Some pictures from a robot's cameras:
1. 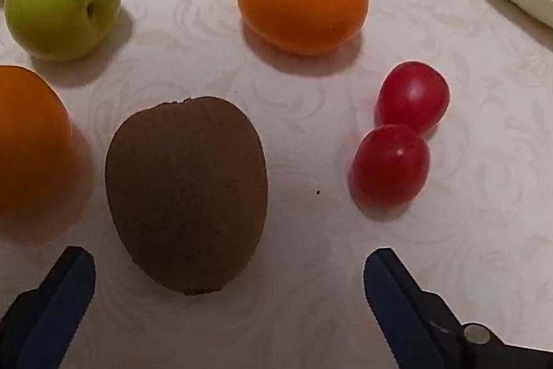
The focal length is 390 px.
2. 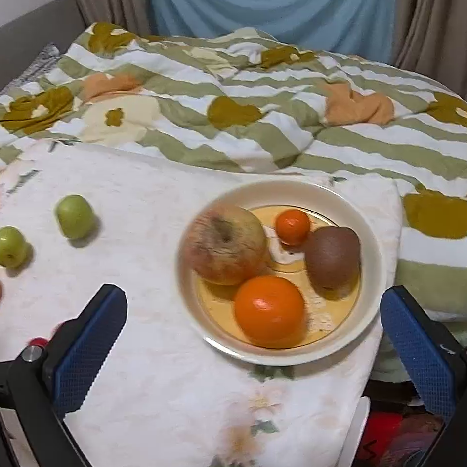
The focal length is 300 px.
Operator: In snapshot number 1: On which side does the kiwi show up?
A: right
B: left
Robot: B
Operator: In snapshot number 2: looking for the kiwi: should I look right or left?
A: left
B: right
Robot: B
